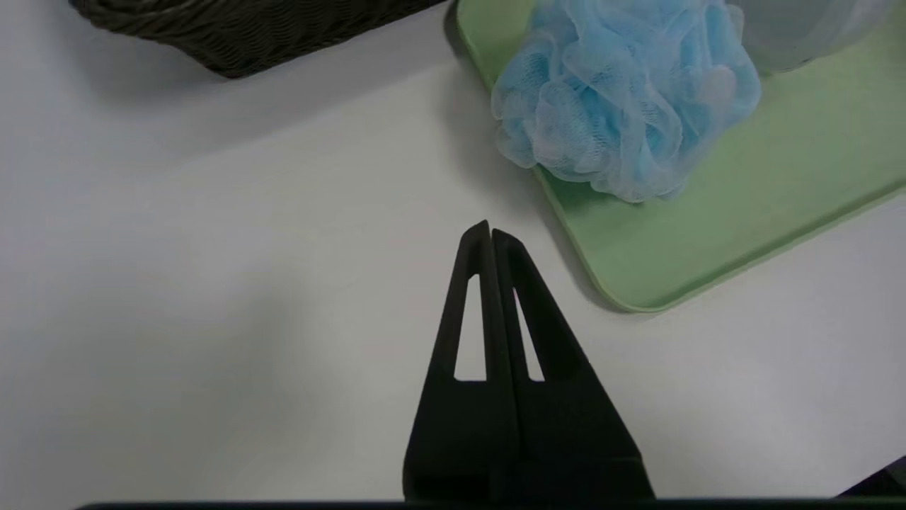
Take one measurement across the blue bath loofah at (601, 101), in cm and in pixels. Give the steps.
Real span ~ 14.1 cm
Endpoints: (492, 101), (757, 101)
Span in the image = 757 - 492 = 265 px
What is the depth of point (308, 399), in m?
0.269
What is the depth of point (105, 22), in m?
0.213
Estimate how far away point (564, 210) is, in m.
0.304
